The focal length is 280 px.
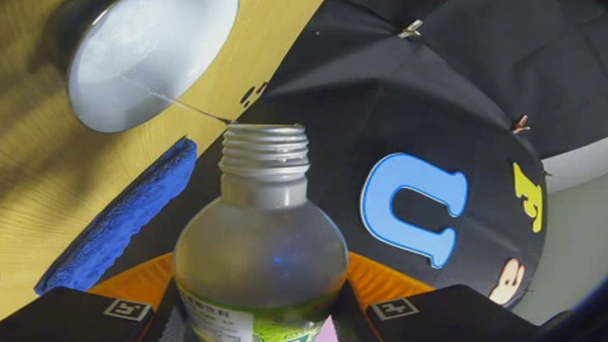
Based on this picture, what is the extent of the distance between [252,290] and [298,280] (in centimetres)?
1.6

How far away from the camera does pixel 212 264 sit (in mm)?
84

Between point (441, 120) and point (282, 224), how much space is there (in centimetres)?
78.4

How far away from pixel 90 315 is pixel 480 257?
0.869 metres

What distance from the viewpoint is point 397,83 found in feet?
2.415

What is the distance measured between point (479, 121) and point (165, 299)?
3.068 ft

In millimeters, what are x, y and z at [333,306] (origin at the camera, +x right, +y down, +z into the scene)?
(15, 64, 105)

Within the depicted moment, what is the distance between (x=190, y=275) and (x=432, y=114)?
0.801m

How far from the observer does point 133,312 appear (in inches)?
2.54

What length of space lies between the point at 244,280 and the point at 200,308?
2.6cm

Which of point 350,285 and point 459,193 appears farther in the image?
point 459,193

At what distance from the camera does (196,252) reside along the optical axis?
0.087m

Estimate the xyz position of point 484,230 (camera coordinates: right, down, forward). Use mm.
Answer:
(541, 193, 671)

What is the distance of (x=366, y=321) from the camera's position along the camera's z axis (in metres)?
0.078

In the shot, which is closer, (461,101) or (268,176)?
(268,176)

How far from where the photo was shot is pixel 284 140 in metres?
0.091

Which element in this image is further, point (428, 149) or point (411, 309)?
point (428, 149)

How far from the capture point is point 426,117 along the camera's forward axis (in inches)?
28.61

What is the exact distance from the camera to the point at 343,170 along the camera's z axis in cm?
67.1

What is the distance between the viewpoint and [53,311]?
4.8 cm

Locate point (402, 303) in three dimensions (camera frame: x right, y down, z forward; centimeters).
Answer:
(3.7, 5.2, 8.3)
